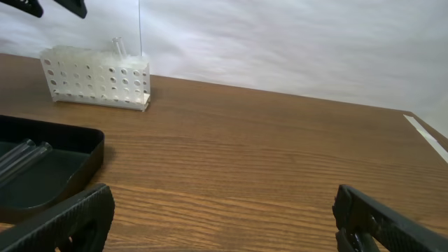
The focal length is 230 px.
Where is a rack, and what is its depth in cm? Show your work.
Position in the image: (97, 79)
Edges: (41, 64), (149, 77)
Apparent size = sqrt((149 - 41)^2 + (77 - 64)^2) = 109 px
True size ≈ 19.1 cm
Distance from the camera = focal length * true size / apparent size = 230 * 19.1 / 109 = 40.3 cm
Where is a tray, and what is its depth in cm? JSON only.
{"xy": [43, 171], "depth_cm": 29.7}
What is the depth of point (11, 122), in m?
0.315
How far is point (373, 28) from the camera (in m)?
0.537
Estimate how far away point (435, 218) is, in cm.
33.3
